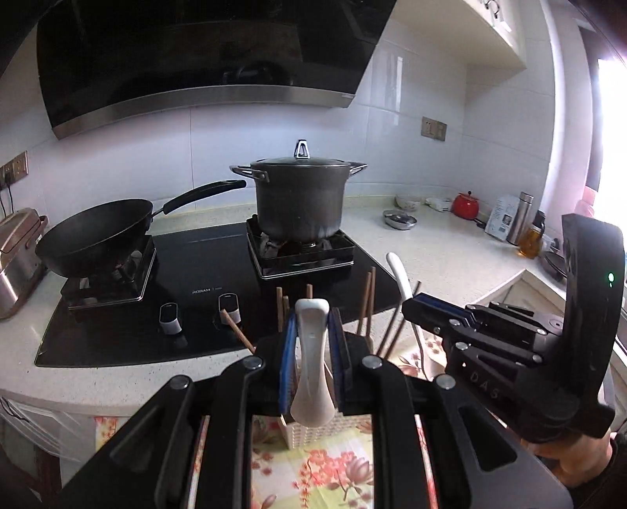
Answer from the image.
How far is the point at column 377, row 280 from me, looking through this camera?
It's roughly 49.7 cm from the lens.
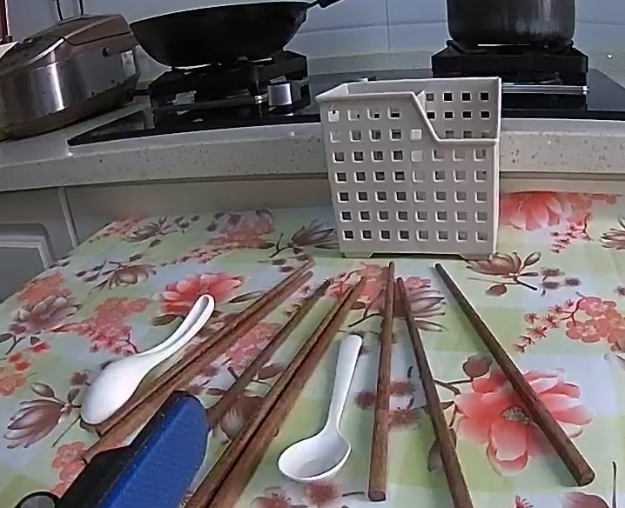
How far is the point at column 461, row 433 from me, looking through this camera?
It's roughly 26.7 cm from the lens.
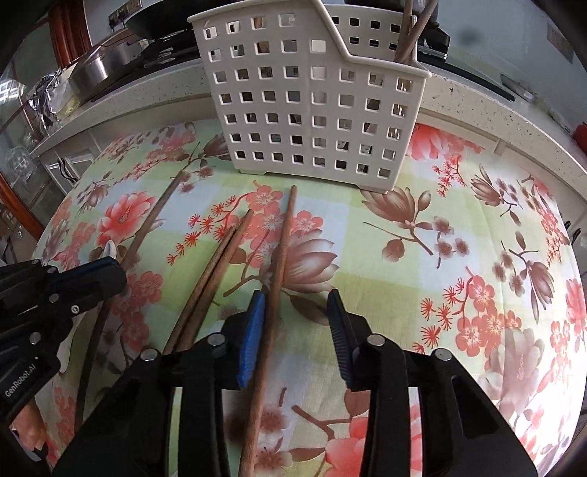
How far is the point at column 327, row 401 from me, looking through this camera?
It's roughly 9.7 cm from the lens.
